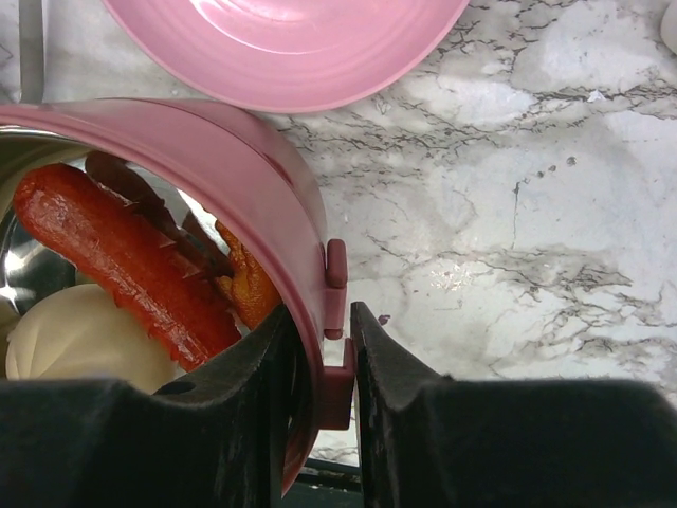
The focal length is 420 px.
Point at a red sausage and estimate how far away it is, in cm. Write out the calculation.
Location: (78, 219)
Edges: (104, 288), (156, 229)
Size in pixels = √((156 - 104)² + (288 - 229)²) = 79 px
Actual size ≈ 2.5 cm
Depth = focal length × actual size / size in pixels = 420 × 2.5 / 79 = 13.3 cm
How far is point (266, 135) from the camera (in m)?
0.20
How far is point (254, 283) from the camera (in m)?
0.15
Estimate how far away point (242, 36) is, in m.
0.22
